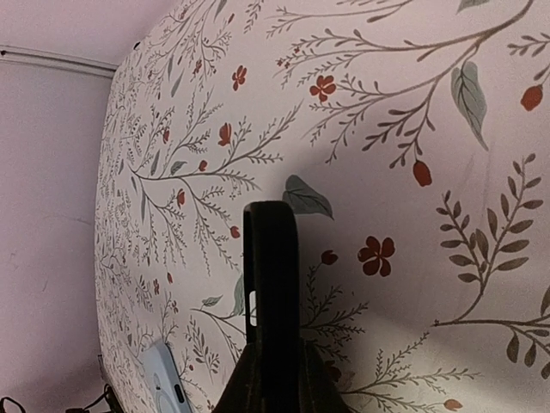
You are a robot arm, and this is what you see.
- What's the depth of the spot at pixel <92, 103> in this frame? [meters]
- About 0.565 m from the camera.
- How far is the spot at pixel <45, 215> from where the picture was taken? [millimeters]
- The depth is 521 mm.
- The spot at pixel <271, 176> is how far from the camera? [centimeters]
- Approximately 15.5 cm.
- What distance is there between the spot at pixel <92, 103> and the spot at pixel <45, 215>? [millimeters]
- Best guess: 280 mm.
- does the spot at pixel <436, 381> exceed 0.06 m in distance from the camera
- yep
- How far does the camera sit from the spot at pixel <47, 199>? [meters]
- Estimated at 0.523 m.
